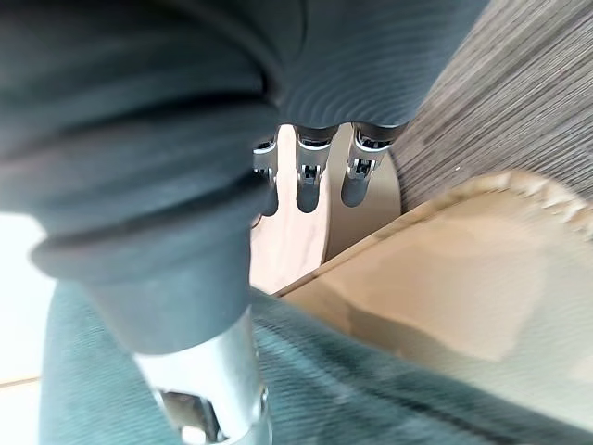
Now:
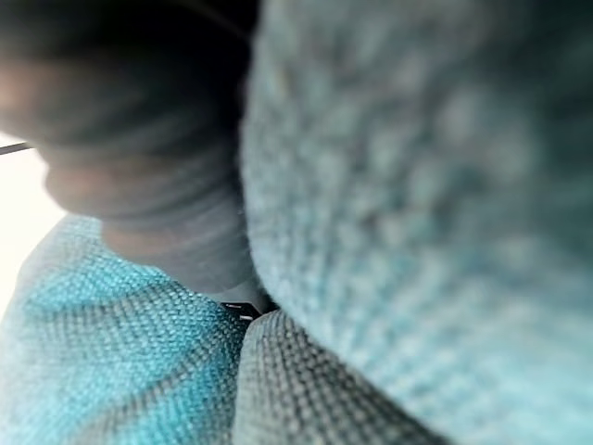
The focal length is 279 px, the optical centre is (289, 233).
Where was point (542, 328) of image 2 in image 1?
out of view
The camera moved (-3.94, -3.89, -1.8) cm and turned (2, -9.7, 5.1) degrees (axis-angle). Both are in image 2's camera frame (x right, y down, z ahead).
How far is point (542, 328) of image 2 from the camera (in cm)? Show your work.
Same point in image 1: out of view, so can't triangulate
Depth by eye ≈ 3.6 cm
